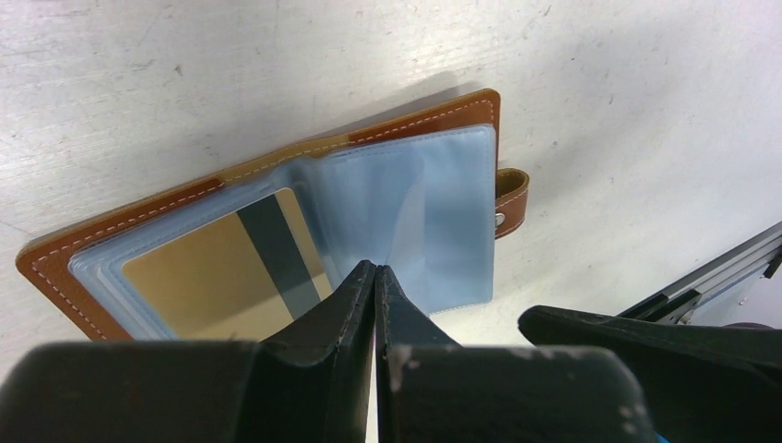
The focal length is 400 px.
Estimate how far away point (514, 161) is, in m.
0.190
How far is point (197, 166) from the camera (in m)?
0.122
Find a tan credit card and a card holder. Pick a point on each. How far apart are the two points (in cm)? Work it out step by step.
Tan credit card: pixel (231, 281), depth ≈ 13.7 cm
Card holder: pixel (470, 110), depth ≈ 15.1 cm
Gap across the image ≈ 10.6 cm
Depth gap = 15.1 − 13.7 = 1.4 cm
Total distance = √(gap across the image² + depth gap²) = √(10.6² + 1.4²) = 10.7 cm
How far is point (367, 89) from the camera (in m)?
0.135
